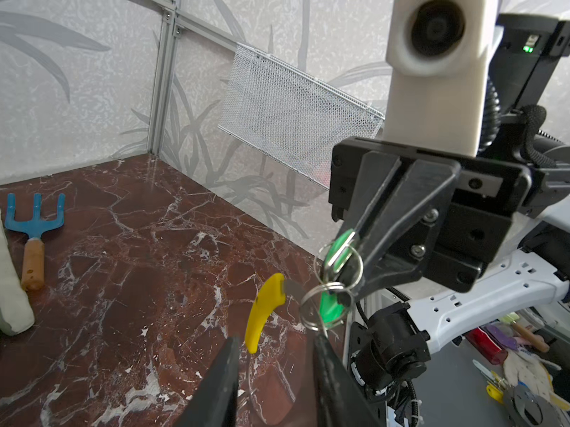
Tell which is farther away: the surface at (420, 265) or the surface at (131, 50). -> the surface at (131, 50)
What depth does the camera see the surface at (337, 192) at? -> approximately 17.7 cm
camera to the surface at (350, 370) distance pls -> approximately 43.3 cm
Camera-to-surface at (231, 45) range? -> approximately 60.5 cm
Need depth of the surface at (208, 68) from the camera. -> approximately 66.0 cm
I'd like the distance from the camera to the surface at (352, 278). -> approximately 9.8 cm
